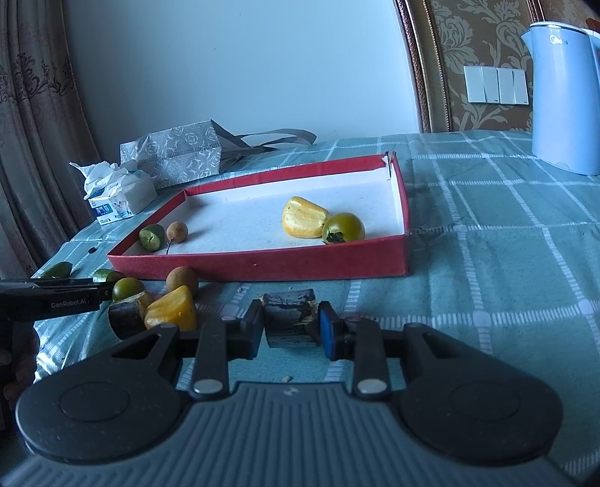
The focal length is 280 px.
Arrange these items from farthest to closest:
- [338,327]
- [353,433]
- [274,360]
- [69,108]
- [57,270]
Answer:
[69,108]
[57,270]
[274,360]
[338,327]
[353,433]

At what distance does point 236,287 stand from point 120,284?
0.363 ft

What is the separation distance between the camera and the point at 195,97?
2.585 feet

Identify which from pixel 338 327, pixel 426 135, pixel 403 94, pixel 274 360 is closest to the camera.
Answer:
pixel 338 327

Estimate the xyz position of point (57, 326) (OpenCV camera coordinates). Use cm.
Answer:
(-27.6, 10.4, 23.5)

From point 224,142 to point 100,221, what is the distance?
0.34 m

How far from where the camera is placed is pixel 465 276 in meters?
0.17

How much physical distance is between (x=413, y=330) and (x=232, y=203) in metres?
0.34

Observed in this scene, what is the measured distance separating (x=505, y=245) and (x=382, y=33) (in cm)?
63.7

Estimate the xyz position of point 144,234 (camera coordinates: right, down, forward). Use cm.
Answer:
(-18.2, -0.5, 32.0)

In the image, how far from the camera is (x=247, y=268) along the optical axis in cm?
21.9

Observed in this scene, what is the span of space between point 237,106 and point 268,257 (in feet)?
2.34

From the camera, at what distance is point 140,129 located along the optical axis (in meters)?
0.91

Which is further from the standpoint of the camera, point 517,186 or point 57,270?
point 57,270

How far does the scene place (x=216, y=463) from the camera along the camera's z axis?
0.114 ft

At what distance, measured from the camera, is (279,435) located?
0.141ft

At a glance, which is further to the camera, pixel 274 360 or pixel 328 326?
pixel 274 360

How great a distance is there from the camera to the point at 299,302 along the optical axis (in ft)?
0.42

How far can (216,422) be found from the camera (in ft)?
0.15

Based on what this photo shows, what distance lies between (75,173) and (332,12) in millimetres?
1057

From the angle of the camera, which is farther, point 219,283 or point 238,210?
point 238,210

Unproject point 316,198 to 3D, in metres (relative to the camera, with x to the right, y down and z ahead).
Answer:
(0.033, -0.049, 0.338)

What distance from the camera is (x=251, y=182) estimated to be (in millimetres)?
394
